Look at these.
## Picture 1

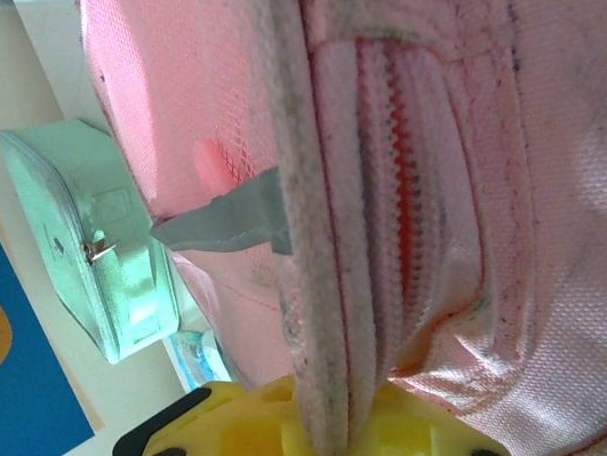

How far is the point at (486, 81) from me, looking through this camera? ~76 millimetres.
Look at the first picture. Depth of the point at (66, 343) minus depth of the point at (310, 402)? ~600 millimetres.
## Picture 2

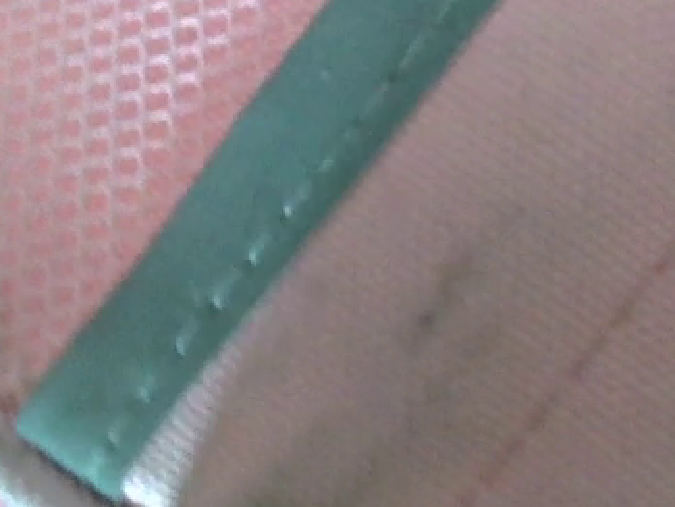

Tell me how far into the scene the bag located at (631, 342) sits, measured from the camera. ~68 millimetres.
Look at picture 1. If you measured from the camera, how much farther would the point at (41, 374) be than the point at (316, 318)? ~582 millimetres.
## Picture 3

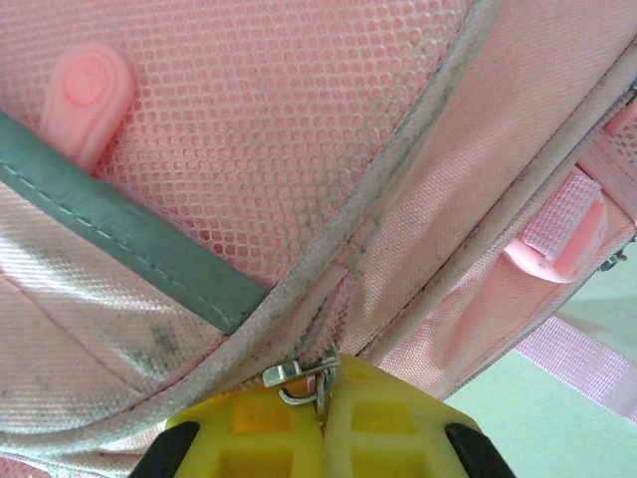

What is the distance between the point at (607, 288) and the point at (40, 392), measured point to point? ~226 millimetres.
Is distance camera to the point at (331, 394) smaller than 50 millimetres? No.
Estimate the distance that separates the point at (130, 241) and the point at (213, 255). ~14 millimetres.
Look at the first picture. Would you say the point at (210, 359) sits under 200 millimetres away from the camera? No.
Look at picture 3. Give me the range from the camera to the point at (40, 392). ~72 millimetres.
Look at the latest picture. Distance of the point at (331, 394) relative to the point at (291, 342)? ~13 millimetres.
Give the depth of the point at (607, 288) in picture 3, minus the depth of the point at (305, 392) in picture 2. 117 millimetres.
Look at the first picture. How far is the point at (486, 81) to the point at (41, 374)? ~734 millimetres.
